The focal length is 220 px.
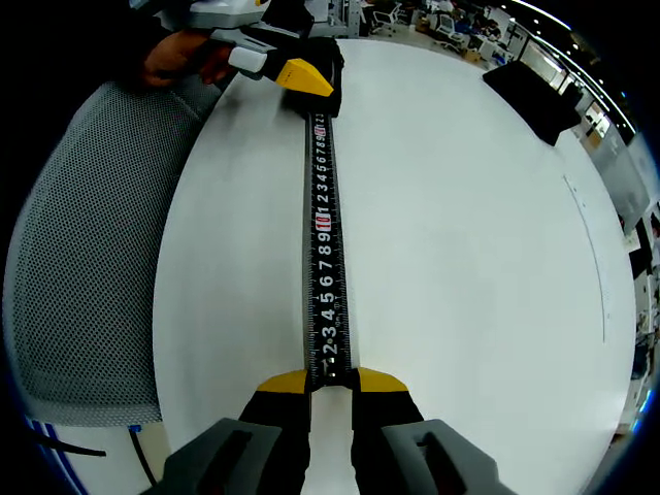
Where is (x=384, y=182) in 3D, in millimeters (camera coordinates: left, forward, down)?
(-41, 163, -63)

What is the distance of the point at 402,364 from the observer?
4.96 inches

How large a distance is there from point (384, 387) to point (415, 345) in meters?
0.056

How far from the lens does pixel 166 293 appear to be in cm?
13.7

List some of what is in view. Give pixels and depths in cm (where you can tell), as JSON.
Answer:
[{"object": "numbered blade", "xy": [326, 237], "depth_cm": 14.0}, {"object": "case", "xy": [318, 64]}]

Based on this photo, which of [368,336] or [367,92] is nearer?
[368,336]

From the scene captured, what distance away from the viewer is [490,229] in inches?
6.02

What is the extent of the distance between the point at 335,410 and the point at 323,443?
0.030 metres

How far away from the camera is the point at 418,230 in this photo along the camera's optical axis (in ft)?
0.498

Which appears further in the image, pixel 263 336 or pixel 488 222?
pixel 488 222

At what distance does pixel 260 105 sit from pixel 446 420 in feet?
1.150

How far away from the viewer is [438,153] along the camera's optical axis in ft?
0.572

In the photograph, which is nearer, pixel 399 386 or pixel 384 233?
pixel 399 386

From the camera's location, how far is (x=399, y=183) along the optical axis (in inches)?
6.43

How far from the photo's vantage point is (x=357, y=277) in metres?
0.142

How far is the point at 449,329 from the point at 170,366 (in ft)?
0.692

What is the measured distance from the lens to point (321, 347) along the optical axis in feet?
0.367

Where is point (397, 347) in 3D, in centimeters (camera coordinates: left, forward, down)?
(-4.1, 12.9, 5.5)
